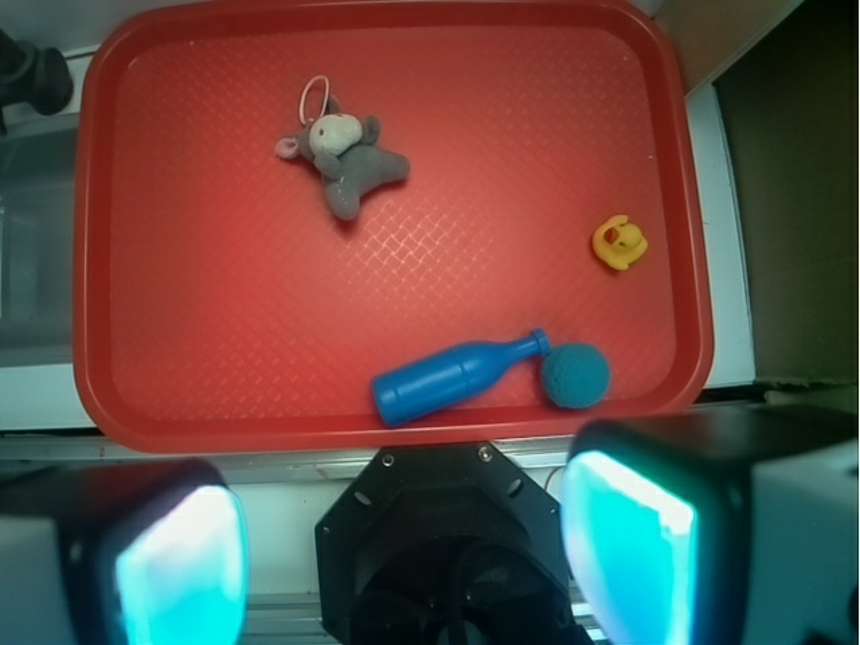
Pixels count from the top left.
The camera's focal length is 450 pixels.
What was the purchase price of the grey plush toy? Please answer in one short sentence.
The price of the plush toy cannot be determined from the photo.

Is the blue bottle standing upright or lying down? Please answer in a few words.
Lying on its side

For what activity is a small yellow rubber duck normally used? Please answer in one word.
Play

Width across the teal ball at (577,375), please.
Approx. 41 millimeters.

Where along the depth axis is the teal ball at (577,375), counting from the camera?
Approx. 261 millimeters.

